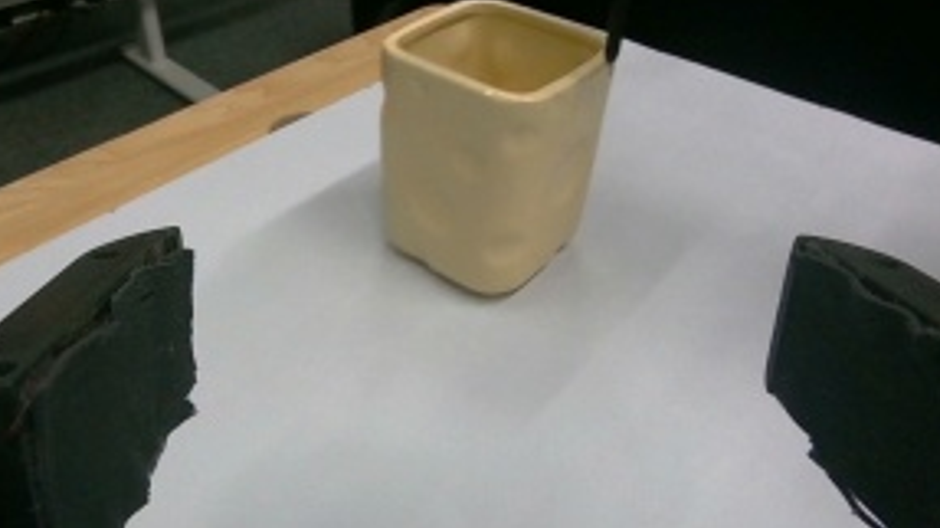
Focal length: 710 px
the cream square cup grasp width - 98 mm.
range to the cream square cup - 304 mm.
